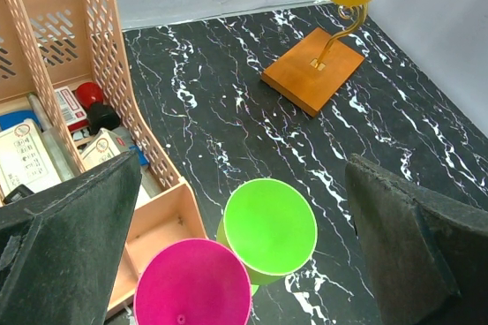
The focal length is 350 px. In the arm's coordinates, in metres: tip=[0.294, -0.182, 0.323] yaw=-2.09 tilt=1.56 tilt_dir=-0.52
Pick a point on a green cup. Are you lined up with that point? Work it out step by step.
Green cup: pixel (267, 224)
Spot straight below the gripper: (182, 287)
Error right in the picture ≈ 0.074 m
Error up in the picture ≈ 0.056 m
Picture right, in the arm's axes = (cos(yaw), sin(yaw)) = (cos(-2.09), sin(-2.09)) = (-0.496, -0.868)
Picture up, in the arm's axes = (-sin(yaw), cos(yaw)) = (0.868, -0.496)
Move = error right × picture right + error up × picture up = 0.074 × (-0.496, -0.868) + 0.056 × (0.868, -0.496) = (0.012, -0.092) m
New position = tip + move = (0.294, -0.182) + (0.012, -0.092) = (0.306, -0.274) m
Length of the move = √(0.012² + (-0.092)²) = 0.093 m
Lined up (within 0.02 m)? 0.093 ≥ 0.02, so no
